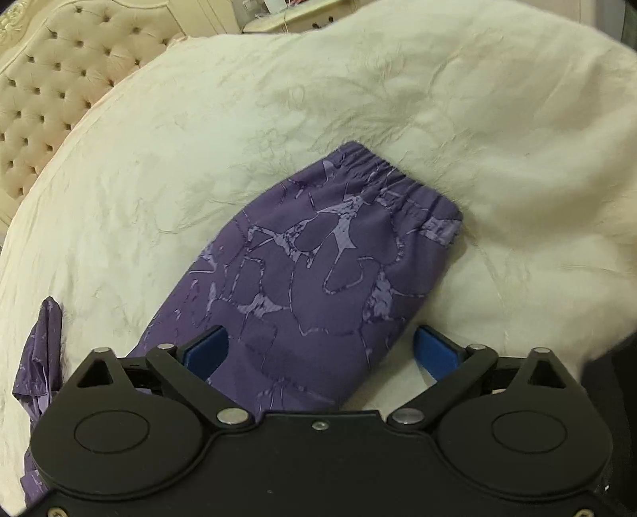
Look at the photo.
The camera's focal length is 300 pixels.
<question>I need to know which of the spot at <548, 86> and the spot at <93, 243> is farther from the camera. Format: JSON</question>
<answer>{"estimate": "spot at <93, 243>"}</answer>
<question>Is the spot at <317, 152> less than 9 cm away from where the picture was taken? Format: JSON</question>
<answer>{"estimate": false}</answer>
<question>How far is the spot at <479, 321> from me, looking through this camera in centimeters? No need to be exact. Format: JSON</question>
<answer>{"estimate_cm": 13}</answer>
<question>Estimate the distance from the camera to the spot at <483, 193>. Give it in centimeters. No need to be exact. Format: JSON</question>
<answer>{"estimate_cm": 14}</answer>
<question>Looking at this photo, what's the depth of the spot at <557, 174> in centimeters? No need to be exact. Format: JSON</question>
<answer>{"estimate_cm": 13}</answer>
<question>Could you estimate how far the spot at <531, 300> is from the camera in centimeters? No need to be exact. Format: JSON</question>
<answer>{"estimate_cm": 12}</answer>
